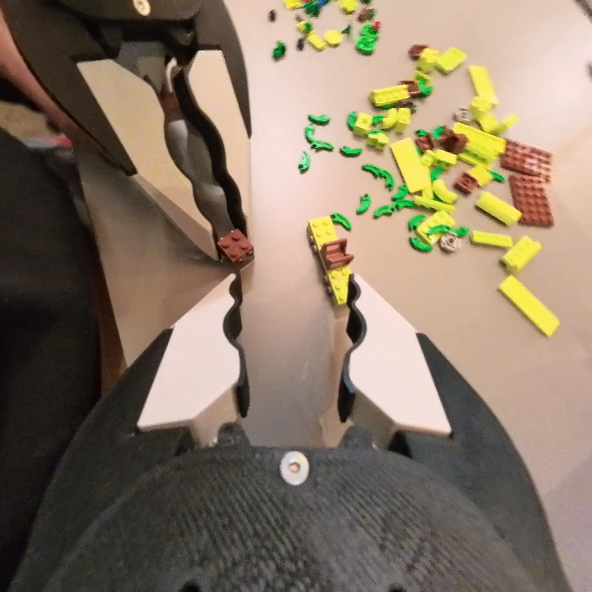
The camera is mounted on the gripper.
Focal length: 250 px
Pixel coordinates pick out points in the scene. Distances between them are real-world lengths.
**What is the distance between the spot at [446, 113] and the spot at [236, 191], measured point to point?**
Just about 22.5 centimetres.

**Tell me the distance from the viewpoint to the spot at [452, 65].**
Depth: 24.5 centimetres.

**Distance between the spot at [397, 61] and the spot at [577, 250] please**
My estimate is 24.0 centimetres.

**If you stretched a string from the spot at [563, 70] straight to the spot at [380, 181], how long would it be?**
Around 27.8 centimetres.

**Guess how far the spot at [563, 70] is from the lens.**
Estimated at 27.2 centimetres.

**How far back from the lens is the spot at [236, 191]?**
About 15.1 centimetres from the camera.

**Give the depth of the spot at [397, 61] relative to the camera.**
Somewhere near 24.4 centimetres.

